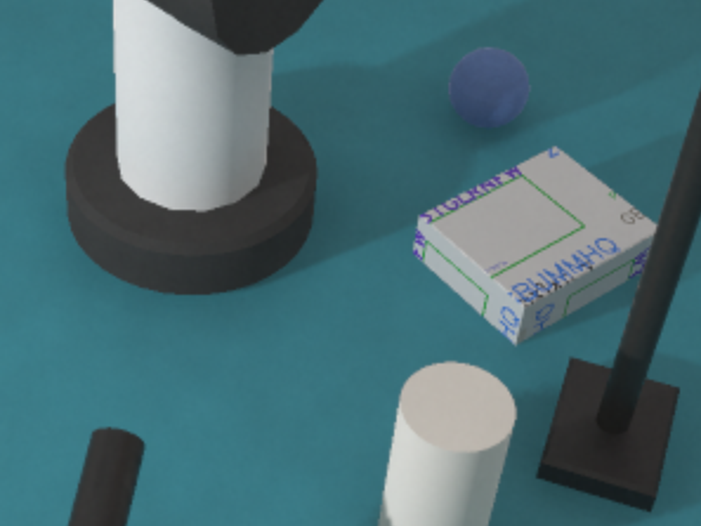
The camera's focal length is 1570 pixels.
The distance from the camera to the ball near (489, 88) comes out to 0.83 m.
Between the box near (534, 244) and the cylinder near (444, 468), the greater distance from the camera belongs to the box.
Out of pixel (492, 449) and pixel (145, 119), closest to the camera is pixel (492, 449).
